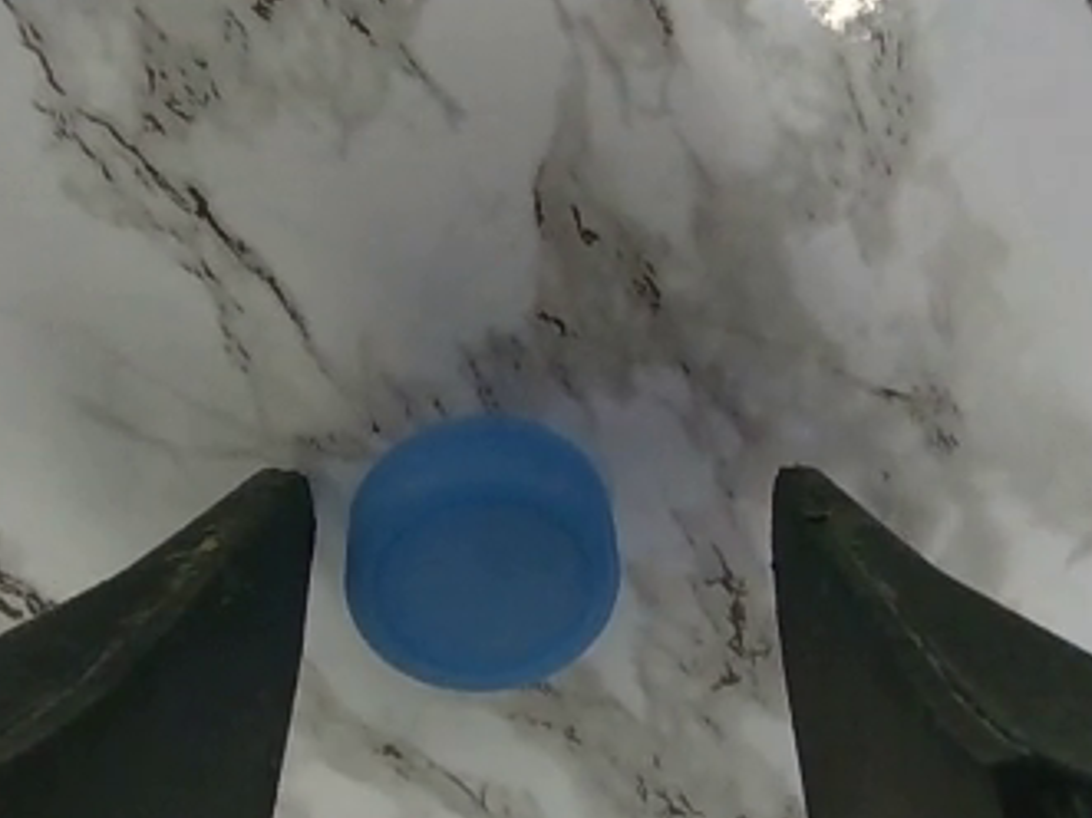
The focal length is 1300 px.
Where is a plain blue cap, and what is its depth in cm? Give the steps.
Pixel: (483, 555)
Edge pixels: (483, 413), (483, 691)
Size in the image = 691 - 413 = 278 px
Real size ≈ 3.2 cm
Distance = focal length * real size / size in the image = 1300 * 3.2 / 278 = 15.0 cm
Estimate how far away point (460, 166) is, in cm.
13.9
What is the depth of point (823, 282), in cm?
15.0
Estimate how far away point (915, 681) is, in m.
0.085
